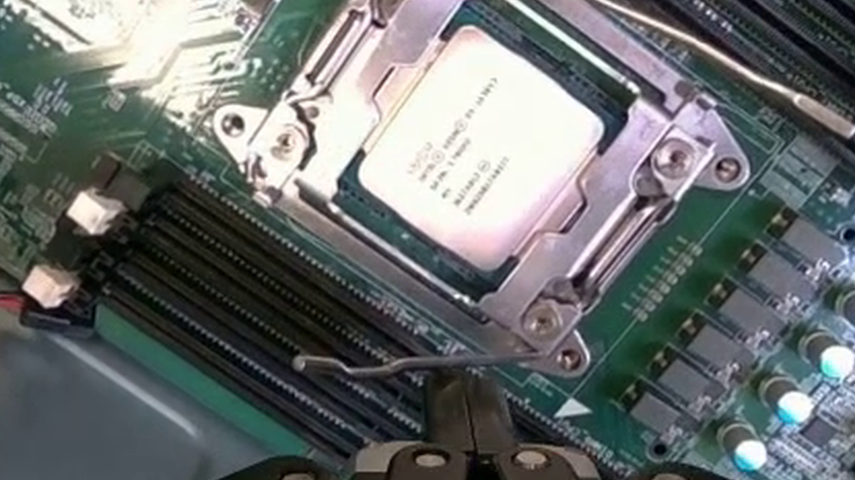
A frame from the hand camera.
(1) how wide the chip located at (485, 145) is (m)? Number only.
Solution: 0.039
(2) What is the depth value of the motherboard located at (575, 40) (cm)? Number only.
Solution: 16.9
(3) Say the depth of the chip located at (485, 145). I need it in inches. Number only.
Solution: 6.7
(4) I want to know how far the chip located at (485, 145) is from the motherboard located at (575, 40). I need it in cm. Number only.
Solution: 2.9
